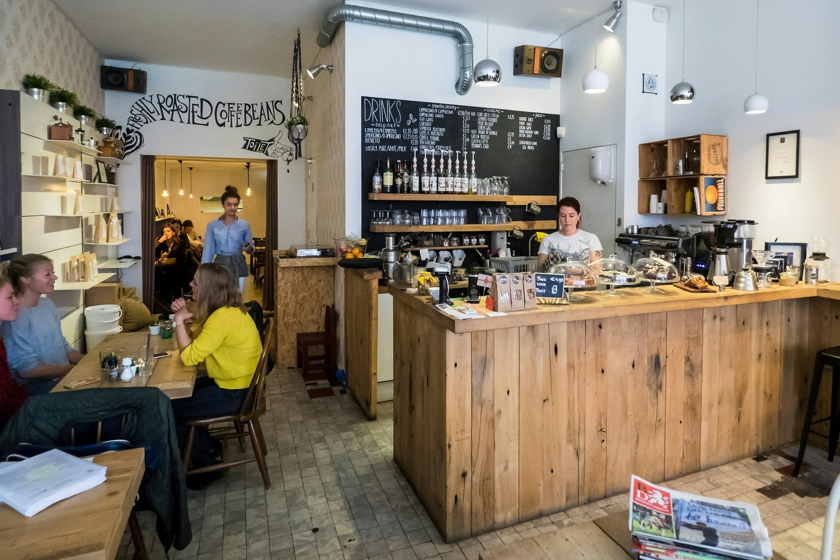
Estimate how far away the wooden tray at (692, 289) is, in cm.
306.8
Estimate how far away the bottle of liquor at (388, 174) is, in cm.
494.1
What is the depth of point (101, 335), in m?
4.980
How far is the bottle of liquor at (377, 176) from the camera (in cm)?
493.4
